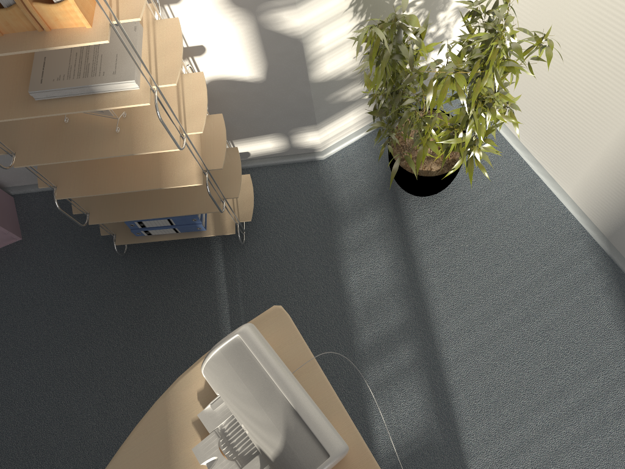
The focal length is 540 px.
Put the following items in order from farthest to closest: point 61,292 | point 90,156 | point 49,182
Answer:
1. point 61,292
2. point 49,182
3. point 90,156

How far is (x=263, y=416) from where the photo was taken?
1.39m

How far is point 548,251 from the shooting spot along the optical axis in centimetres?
236

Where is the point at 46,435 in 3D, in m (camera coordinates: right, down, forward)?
(-1.13, 0.85, 2.30)

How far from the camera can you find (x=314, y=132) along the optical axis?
2.45m

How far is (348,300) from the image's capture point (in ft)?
7.79

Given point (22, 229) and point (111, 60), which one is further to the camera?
point (22, 229)

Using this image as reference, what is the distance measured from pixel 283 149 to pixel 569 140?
1244 millimetres

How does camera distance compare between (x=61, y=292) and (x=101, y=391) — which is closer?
(x=101, y=391)

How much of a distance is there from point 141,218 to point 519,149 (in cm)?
173

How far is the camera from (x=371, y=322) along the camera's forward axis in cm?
233

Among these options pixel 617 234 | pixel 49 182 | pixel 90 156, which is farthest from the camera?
pixel 617 234

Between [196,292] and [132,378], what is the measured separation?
17.9 inches

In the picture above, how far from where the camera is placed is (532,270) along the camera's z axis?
234 cm

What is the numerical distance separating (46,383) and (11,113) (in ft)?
4.46

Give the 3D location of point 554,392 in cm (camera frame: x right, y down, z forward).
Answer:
(96, 63, 216)

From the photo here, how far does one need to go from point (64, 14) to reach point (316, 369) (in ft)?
3.65

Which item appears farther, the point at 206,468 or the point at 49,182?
the point at 49,182

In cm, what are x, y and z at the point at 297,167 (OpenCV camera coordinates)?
(-7, -33, 263)

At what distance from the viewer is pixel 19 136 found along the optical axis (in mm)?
1783

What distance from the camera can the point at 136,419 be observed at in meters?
2.29

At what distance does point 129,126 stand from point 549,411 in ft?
6.20

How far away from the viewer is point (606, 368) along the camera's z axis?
217 centimetres
